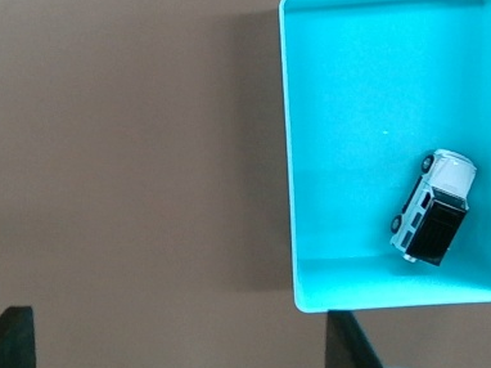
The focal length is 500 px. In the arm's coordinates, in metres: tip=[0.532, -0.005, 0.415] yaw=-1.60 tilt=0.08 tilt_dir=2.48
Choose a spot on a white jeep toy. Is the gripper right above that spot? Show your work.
White jeep toy: pixel (435, 206)
Where the gripper would land: (221, 125)
Error right in the image ≈ 0.228 m
Error up in the image ≈ -0.080 m
Image right, in the arm's axes = (cos(yaw), sin(yaw)) = (cos(-1.60), sin(-1.60)) = (-0.029, -1.000)
Image up, in the arm's axes = (-sin(yaw), cos(yaw)) = (1.000, -0.029)
Move = error right × image right + error up × image up = 0.228 × (-0.029, -1.000) + (-0.080) × (1.000, -0.029) = (-0.087, -0.226) m
Target = tip + move = (0.532, -0.005) + (-0.087, -0.226) = (0.445, -0.231) m
Length of the move = √((-0.087)² + (-0.226)²) = 0.242 m
Lined up (within 0.02 m)? 0.242 ≥ 0.02, so no
